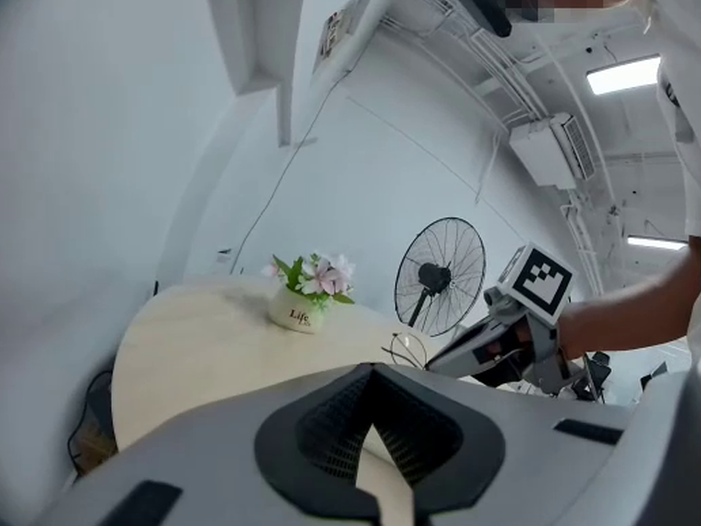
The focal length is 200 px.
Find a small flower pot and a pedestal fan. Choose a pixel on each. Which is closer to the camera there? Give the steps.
Small flower pot: pixel (292, 311), depth ≈ 39.6 cm
Pedestal fan: pixel (440, 277), depth ≈ 124.5 cm
Comparison: 39.6 < 124.5
Closer to the camera: small flower pot
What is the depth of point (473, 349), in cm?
18.4
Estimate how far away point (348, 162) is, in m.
1.532
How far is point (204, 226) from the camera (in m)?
0.670
